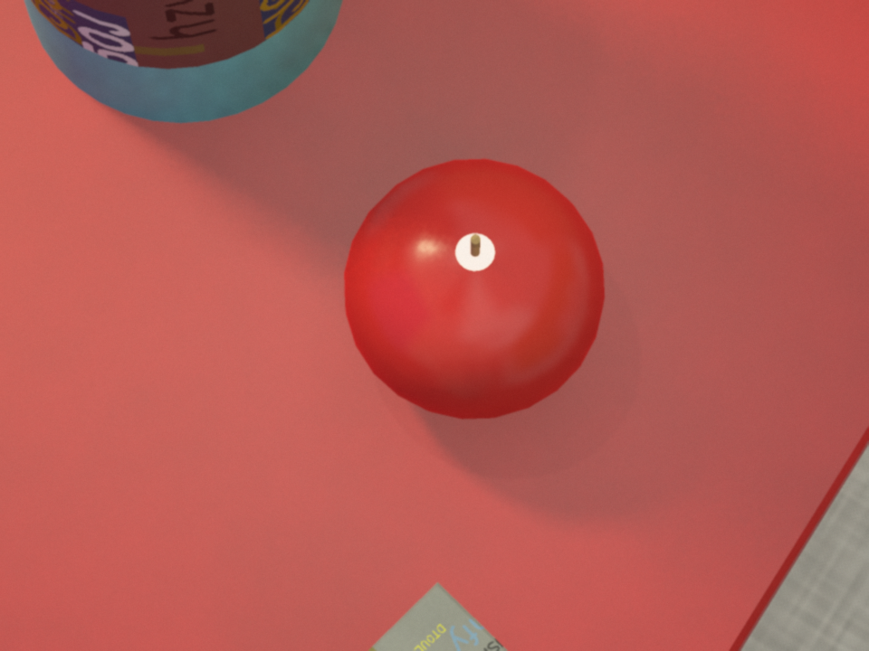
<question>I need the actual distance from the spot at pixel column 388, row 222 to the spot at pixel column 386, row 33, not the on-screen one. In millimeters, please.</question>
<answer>90 millimetres</answer>
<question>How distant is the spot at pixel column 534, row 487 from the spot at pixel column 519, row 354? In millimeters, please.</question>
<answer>56 millimetres</answer>
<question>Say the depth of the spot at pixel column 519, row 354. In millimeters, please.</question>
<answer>771 millimetres</answer>
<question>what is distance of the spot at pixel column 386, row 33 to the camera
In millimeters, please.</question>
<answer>850 millimetres</answer>
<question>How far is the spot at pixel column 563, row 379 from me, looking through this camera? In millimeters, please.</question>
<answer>788 millimetres</answer>
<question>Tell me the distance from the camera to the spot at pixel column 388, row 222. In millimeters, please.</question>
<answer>779 millimetres</answer>
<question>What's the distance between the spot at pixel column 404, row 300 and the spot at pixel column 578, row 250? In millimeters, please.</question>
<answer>46 millimetres</answer>
